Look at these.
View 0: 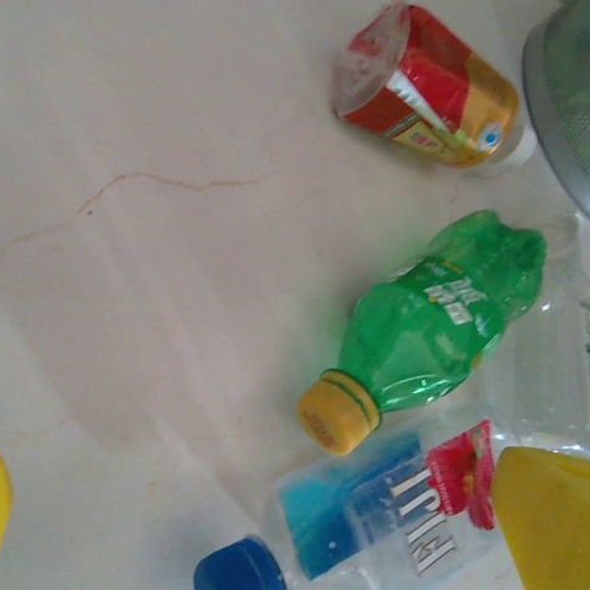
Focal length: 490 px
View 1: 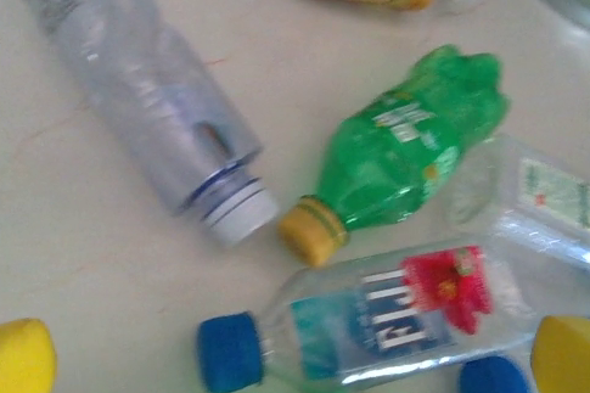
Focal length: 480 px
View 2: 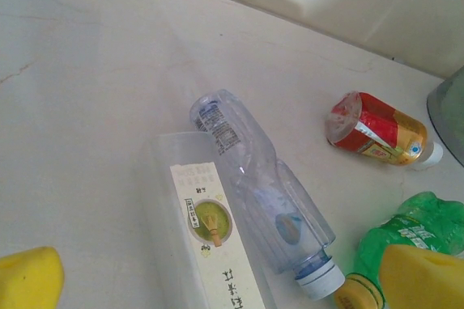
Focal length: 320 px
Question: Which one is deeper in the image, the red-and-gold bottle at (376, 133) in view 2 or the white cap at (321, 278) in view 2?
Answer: The red-and-gold bottle.

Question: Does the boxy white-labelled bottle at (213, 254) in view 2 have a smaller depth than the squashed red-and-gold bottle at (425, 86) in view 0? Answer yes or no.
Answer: Yes.

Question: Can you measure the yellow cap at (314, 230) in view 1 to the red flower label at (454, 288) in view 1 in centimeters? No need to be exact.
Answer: Roughly 7 centimeters.

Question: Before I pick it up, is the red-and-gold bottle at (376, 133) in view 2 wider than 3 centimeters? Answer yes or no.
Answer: Yes.

